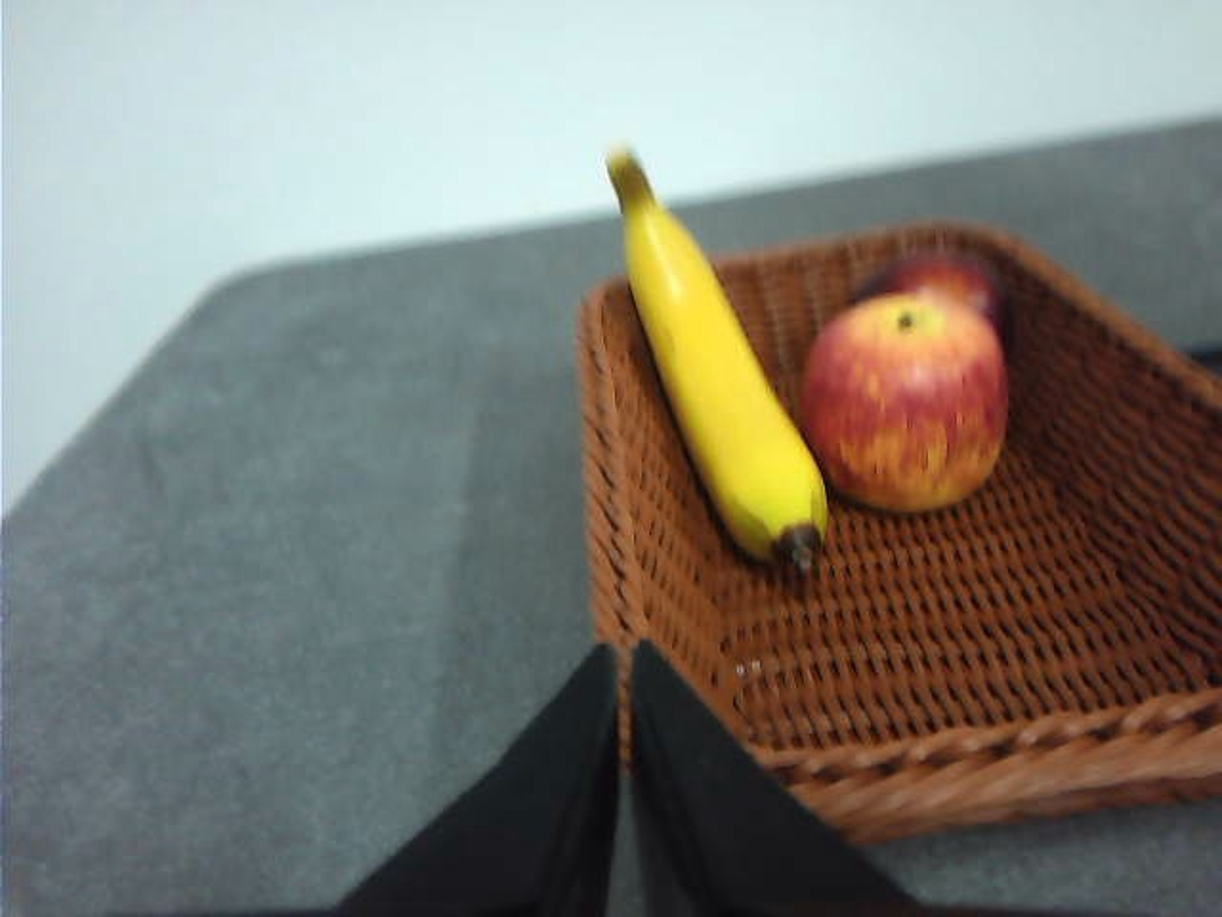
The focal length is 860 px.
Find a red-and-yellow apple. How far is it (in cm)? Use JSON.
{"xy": [905, 371], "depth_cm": 27.8}
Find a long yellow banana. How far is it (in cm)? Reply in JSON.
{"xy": [757, 467], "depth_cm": 27.5}
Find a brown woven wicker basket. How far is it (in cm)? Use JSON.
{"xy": [995, 658], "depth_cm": 25.2}
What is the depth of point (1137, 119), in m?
0.691
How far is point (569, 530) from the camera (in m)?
0.344
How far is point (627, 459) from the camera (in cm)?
27.5
